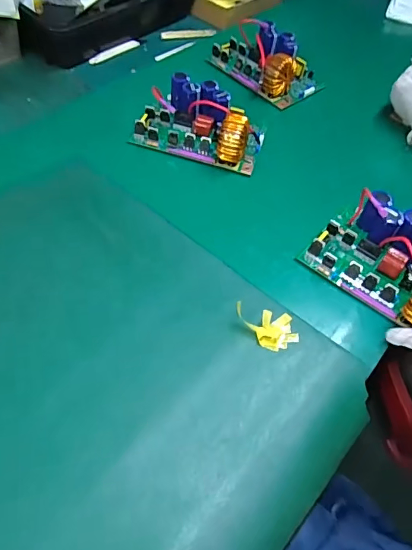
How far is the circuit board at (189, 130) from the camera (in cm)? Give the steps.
Endpoints: (144, 107), (264, 140)
Real size ≈ 18.9 cm
Apparent size = √((264 - 144)² + (140 - 107)²) = 124 px
Focal length ≈ 420 px
Distance from the camera = focal length × real size / apparent size = 420 × 18.9 / 124 = 64.0 cm
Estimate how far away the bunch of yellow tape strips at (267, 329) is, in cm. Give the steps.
Endpoints: (240, 319), (298, 334)
Real size ≈ 6.7 cm
Apparent size = √((298 - 240)² + (334 - 319)²) = 60 px
Distance from the camera = focal length × real size / apparent size = 420 × 6.7 / 60 = 46.9 cm
